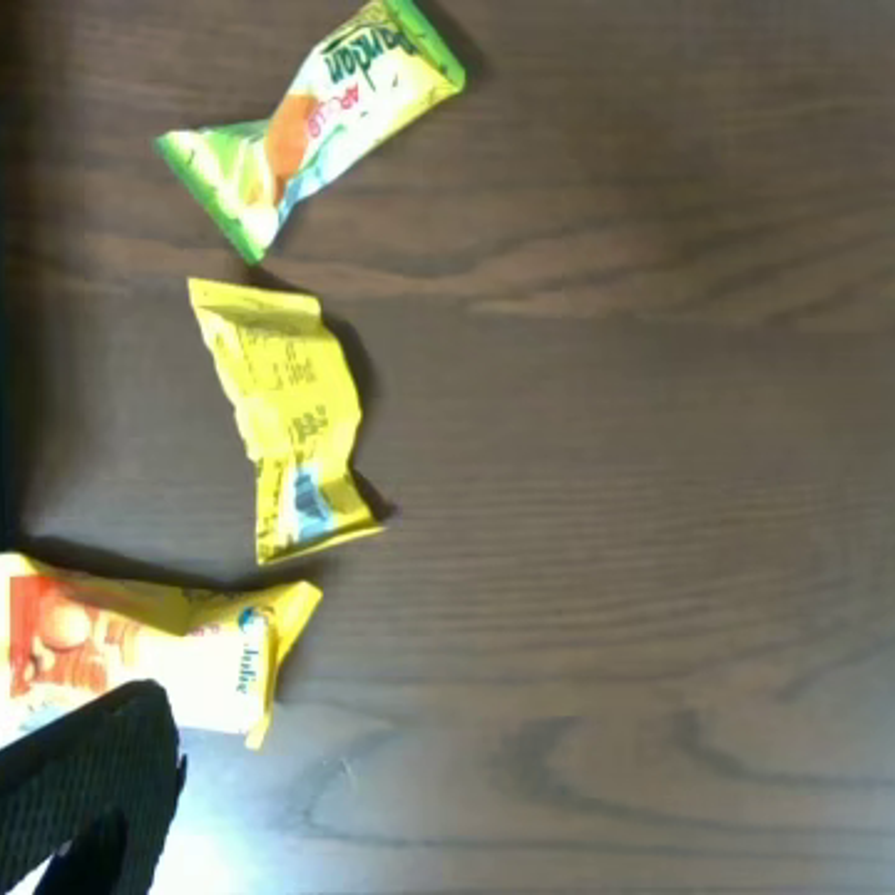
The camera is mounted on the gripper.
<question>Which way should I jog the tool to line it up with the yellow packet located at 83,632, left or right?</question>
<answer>Left.</answer>
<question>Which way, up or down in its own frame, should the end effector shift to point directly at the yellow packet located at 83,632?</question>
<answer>Down.</answer>
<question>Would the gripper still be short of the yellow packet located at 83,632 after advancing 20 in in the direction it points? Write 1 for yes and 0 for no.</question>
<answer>0</answer>
